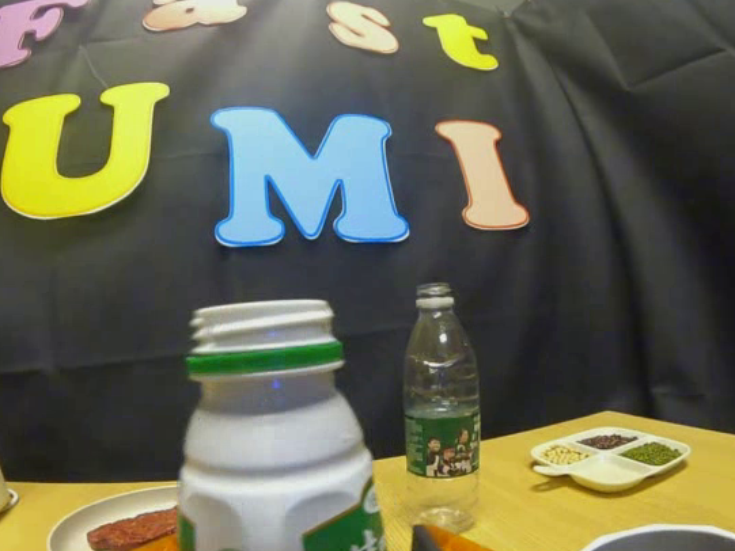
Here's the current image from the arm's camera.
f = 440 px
<question>What's the depth to the plate seen at (72, 546)? I need it in inches. No need to be exact. Format: JSON</question>
<answer>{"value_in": 8}</answer>
<question>Tell me the distance between the camera and the spot at pixel (125, 52). I need it in inches. No need to be exact. Format: JSON</question>
<answer>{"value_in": 28}</answer>
<question>Looking at this photo, what's the depth of the spot at pixel (271, 37)? I need it in inches. No need to be exact. Format: JSON</question>
<answer>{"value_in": 32}</answer>
<question>How long would a straight line from the plate seen at (72, 546) to the spot at pixel (352, 221) be? I need it in inches. No need to be exact. Format: JSON</question>
<answer>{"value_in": 27}</answer>
